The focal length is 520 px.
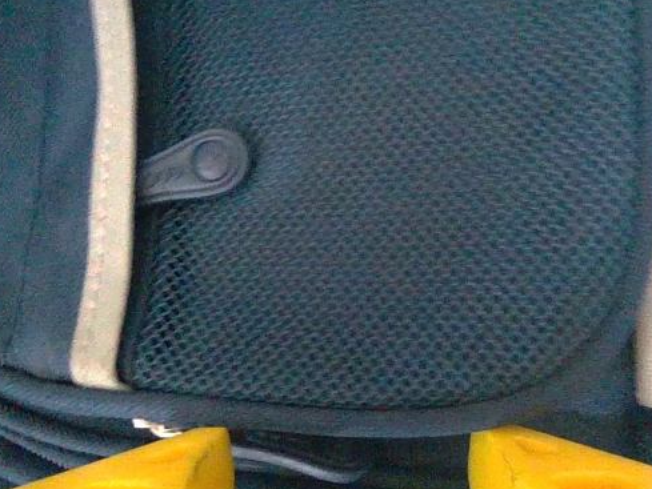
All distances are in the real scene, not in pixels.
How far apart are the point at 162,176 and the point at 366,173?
0.042 metres

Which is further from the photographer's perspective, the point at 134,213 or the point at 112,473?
the point at 134,213

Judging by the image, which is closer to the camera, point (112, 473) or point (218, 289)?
point (112, 473)

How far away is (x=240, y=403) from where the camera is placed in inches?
3.73

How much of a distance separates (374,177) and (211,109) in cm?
3.9

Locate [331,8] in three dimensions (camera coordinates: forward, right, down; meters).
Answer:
(0.107, 0.001, -0.048)

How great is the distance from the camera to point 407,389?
89 millimetres

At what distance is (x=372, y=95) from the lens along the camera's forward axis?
0.329ft

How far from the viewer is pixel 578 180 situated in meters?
0.089

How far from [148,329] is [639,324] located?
0.305ft

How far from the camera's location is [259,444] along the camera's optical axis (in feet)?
0.318

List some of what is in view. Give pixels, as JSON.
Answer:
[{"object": "dark mesh pocket", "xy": [423, 159]}]

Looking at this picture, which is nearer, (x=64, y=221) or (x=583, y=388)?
(x=583, y=388)

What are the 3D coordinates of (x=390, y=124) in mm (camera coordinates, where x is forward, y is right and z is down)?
(98, 12, -23)

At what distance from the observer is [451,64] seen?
0.098 m

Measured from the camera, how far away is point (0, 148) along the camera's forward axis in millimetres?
119

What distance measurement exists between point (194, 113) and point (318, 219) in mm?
37

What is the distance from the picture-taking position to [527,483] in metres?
0.067
